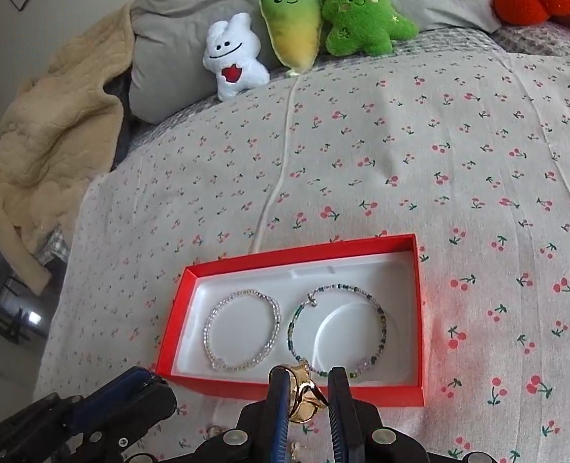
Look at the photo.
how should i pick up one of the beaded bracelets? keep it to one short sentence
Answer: pinch the band gently and lift it slowly so you don't snap the string.
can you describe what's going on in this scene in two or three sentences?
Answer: a black gripper is holding a shiny gold piece near the front edge of a red-rimmed box with a white inside, which has two beaded bracelets in it. the box sits on a pale fabric surface printed with little red and green shapes. some plush toys and grey cushions are at the back, with a tan fuzzy blanket off to the left.
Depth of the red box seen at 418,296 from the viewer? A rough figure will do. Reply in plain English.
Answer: The depth is 15 cm.
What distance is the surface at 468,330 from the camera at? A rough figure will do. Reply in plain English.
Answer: 17 cm from the camera.
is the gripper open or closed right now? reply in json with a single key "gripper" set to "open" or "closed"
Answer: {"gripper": "closed"}
